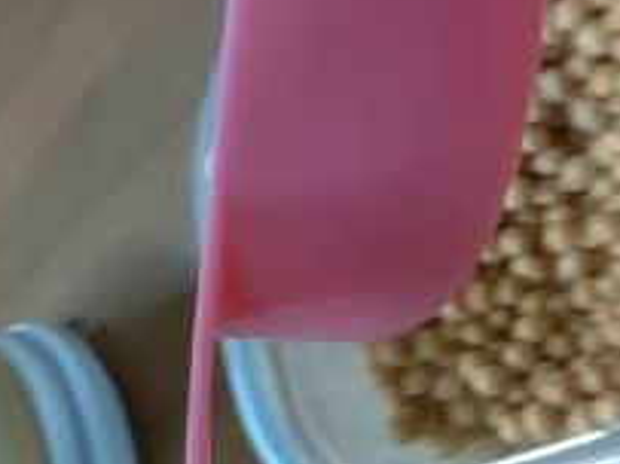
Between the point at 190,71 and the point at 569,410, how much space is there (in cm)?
22.0

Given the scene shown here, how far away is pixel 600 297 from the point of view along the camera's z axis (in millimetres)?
197

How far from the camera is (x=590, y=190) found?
20.2 cm

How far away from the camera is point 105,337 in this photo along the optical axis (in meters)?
0.416

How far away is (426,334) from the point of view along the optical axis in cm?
21.9

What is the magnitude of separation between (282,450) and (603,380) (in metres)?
0.064

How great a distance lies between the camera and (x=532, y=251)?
8.19 inches

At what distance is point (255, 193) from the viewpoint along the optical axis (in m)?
0.107

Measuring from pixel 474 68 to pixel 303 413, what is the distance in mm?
111

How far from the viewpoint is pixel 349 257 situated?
0.371 ft

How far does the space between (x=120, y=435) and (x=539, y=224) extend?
22.2cm

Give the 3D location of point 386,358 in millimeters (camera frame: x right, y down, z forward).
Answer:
(16, 28, 221)

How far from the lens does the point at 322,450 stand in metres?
0.202

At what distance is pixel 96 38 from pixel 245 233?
343 mm

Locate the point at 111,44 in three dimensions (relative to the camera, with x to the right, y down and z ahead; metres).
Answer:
(-0.084, -0.078, 0.419)

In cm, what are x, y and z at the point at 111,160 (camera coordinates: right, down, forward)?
(-8.4, -3.0, 41.6)

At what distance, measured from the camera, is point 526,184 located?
0.689 feet
